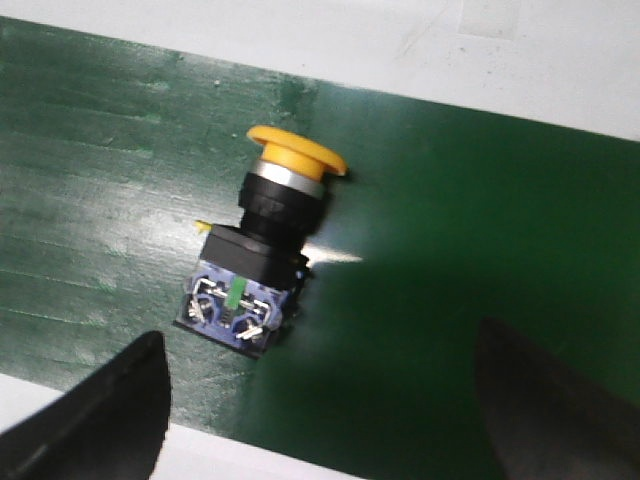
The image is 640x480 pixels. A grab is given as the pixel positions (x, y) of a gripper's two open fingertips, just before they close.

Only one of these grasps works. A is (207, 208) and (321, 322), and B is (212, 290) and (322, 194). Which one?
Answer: A

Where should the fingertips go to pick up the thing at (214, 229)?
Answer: [[201, 217], [335, 268]]

